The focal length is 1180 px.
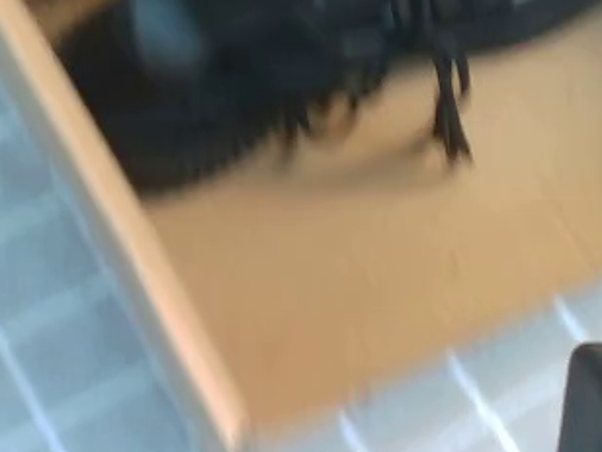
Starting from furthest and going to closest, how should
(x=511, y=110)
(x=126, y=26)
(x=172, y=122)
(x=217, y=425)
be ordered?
1. (x=511, y=110)
2. (x=172, y=122)
3. (x=126, y=26)
4. (x=217, y=425)

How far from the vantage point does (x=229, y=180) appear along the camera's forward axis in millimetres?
462

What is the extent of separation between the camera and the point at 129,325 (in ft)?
1.464

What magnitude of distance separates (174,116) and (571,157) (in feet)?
0.537

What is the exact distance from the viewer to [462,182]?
0.474m

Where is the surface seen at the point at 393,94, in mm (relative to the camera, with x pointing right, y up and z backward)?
(37, 53, -481)

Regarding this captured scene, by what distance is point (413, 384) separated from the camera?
450mm

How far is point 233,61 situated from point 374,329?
117 mm

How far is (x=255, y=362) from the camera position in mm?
444

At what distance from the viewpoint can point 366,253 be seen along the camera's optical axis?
46.1 cm

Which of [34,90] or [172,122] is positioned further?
[172,122]

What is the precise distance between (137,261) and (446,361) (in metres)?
0.167

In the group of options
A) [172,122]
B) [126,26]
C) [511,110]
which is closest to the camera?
[126,26]

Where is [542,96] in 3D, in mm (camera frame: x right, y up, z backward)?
(97, 52, -488)

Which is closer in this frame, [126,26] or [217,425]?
[217,425]

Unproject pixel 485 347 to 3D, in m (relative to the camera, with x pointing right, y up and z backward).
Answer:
(0.069, -0.046, -0.457)

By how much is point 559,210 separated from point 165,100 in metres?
0.164

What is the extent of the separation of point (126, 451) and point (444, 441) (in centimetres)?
11.7

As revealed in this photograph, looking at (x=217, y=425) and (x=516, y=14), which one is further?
(x=516, y=14)

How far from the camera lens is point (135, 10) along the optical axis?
37.6 centimetres

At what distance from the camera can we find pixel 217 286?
17.75 inches

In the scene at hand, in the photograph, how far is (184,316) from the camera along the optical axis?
32.6cm

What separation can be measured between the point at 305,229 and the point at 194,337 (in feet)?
0.472
